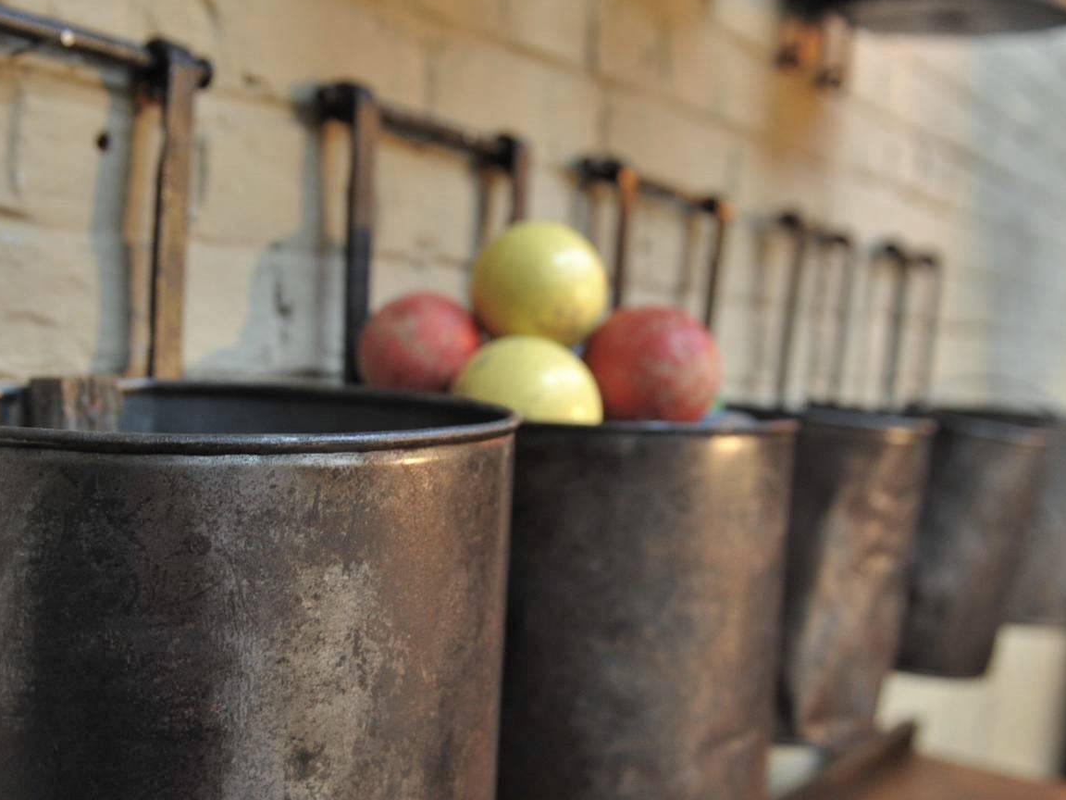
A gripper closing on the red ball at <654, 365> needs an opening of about 0.07 meters.
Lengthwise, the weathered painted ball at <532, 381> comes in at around 0.07 meters.
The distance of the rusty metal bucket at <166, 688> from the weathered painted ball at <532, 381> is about 0.29 meters.
